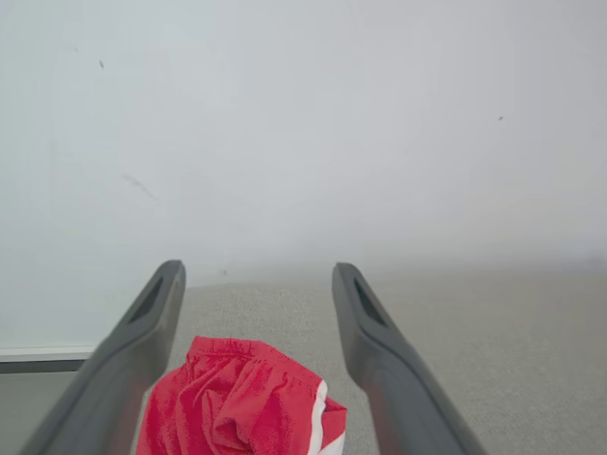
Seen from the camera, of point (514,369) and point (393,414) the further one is point (514,369).
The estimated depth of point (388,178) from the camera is 55.0 cm.
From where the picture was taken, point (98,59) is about 43.6 cm away.
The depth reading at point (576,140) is 53.3 cm.
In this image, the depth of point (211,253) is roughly 59.4 cm.
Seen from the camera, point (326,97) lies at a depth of 48.4 cm.
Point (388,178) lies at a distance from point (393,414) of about 50.3 cm.
